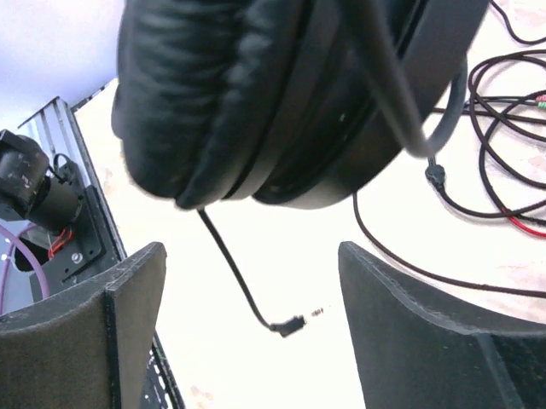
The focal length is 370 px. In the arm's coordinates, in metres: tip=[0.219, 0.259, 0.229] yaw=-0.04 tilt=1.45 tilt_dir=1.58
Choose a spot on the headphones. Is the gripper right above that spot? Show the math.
Headphones: pixel (274, 87)
Going straight down, the gripper lands at: (345, 347)
Gap right in the image ~ 0.037 m (measured parallel to the ground, though from here the point appears left of the landing spot)
Gap up in the image ~ -0.010 m (measured parallel to the ground, though from here the point appears above the landing spot)
Image right, in the arm's axes = (cos(yaw), sin(yaw)) = (cos(-0.04), sin(-0.04)) = (0.999, -0.040)
Image up, in the arm's axes = (-sin(yaw), cos(yaw)) = (0.040, 0.999)
Move = gap right * image right + gap up * image up = 0.037 * (0.999, -0.040) + (-0.010) * (0.040, 0.999) = (0.037, -0.011) m
Goal = tip + move = (0.219, 0.259) + (0.037, -0.011) = (0.256, 0.248) m
Length of the move = sqrt(0.037**2 + (-0.011)**2) = 0.039 m
Lined up (within 0.02 m)? 0.039 >= 0.02, so no
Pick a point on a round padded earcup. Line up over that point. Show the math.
Round padded earcup: pixel (236, 55)
Going straight down, the gripper lands at: (345, 347)
Gap right in the image ~ 0.032 m (measured parallel to the ground, though from here the point appears left of the landing spot)
Gap up in the image ~ -0.007 m (measured parallel to the ground, though from here the point appears above the landing spot)
Image right, in the arm's axes = (cos(yaw), sin(yaw)) = (cos(-0.04), sin(-0.04)) = (0.999, -0.040)
Image up, in the arm's axes = (-sin(yaw), cos(yaw)) = (0.040, 0.999)
Move = gap right * image right + gap up * image up = 0.032 * (0.999, -0.040) + (-0.007) * (0.040, 0.999) = (0.032, -0.008) m
Goal = tip + move = (0.219, 0.259) + (0.032, -0.008) = (0.251, 0.251) m
Length of the move = sqrt(0.032**2 + (-0.008)**2) = 0.033 m
Lined up before moving (within 0.02 m)? 0.033 >= 0.02, so no
